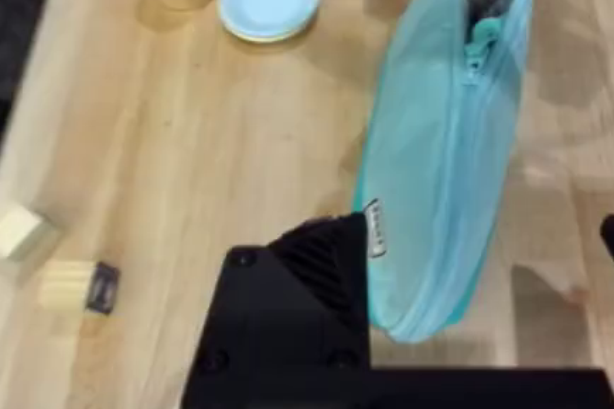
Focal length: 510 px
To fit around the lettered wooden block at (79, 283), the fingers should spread 29 millimeters.
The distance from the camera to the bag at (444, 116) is 270 millimeters.
